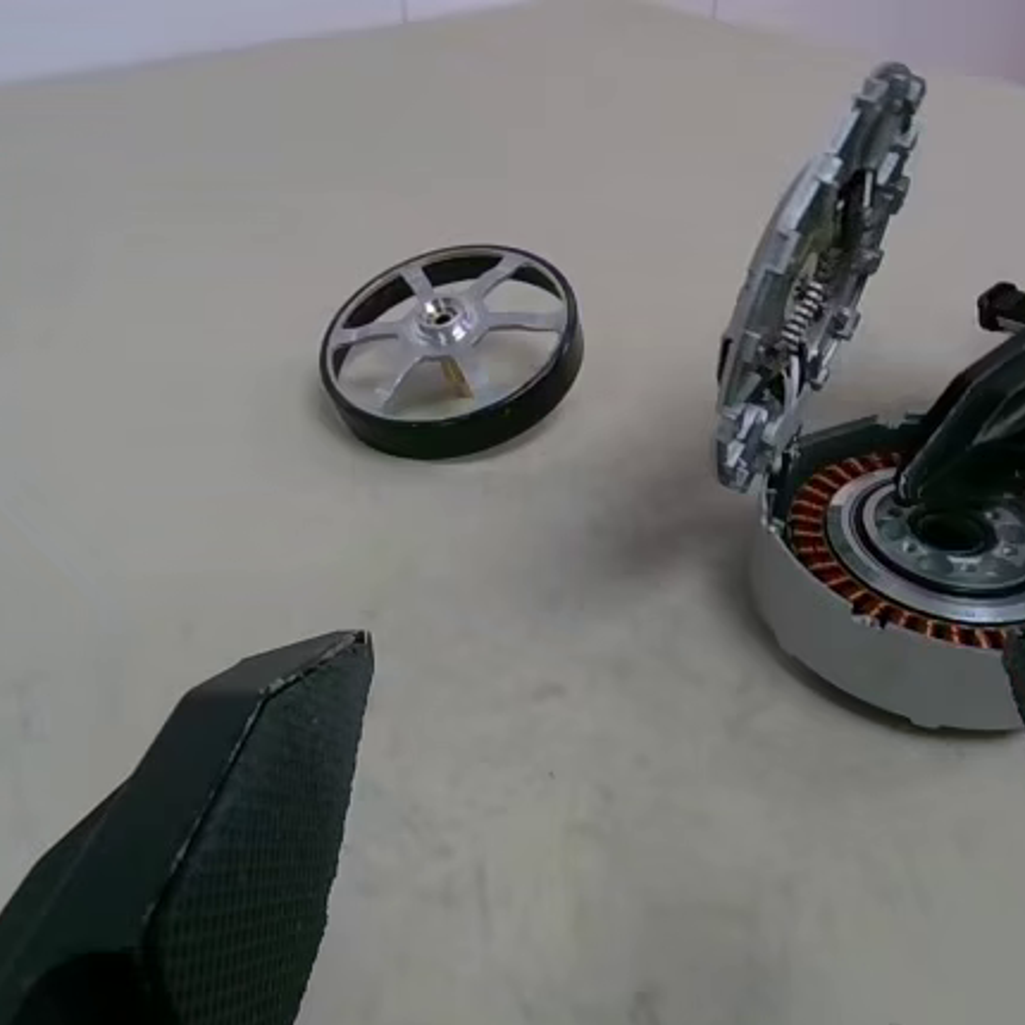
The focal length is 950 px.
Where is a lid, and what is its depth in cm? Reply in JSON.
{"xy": [816, 277], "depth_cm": 17.2}
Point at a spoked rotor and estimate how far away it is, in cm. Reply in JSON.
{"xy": [449, 353], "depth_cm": 27.2}
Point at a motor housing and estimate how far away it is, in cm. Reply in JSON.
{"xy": [957, 587], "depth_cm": 19.6}
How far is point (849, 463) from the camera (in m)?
0.230
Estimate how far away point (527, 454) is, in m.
0.267
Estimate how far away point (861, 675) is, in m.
0.196
